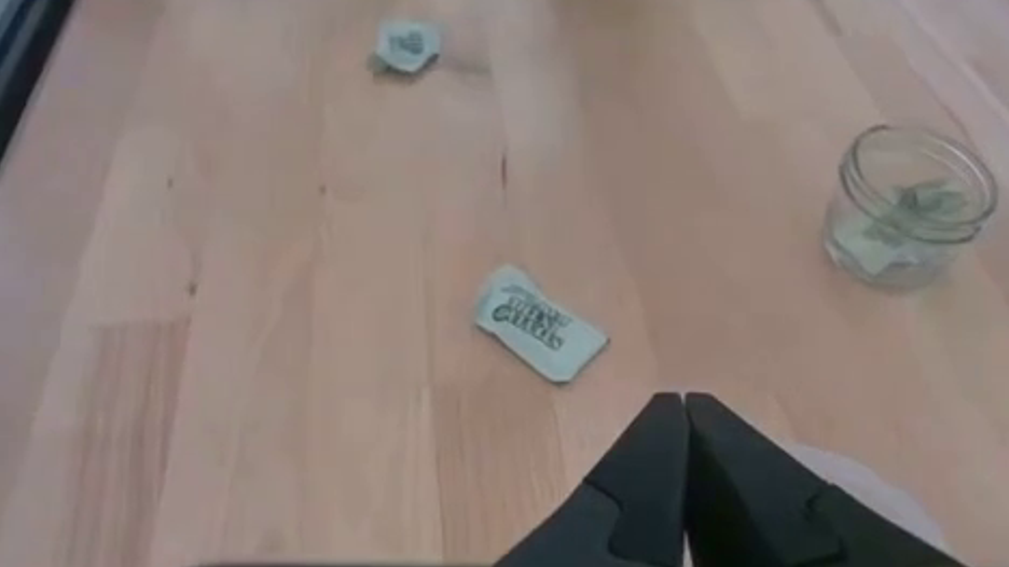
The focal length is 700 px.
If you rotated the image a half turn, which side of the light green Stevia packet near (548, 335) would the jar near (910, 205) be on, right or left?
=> left
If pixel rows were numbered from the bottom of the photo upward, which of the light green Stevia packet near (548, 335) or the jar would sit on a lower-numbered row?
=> the light green Stevia packet
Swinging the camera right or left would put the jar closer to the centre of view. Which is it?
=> right
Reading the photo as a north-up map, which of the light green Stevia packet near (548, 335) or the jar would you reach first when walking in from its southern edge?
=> the light green Stevia packet
